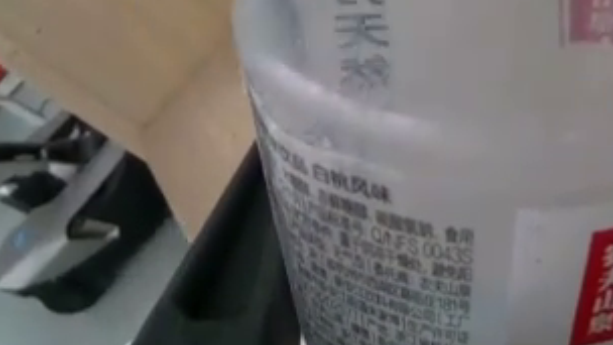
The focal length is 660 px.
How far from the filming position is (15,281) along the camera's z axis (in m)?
1.689

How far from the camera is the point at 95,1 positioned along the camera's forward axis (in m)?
0.545

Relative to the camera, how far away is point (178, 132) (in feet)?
1.957

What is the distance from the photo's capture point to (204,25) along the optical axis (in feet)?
1.926

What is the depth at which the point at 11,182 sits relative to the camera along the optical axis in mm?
1834

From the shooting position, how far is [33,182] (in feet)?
6.042

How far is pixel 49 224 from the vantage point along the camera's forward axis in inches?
67.60

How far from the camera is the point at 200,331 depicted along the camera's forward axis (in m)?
0.085

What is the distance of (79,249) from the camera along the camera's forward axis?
5.588ft
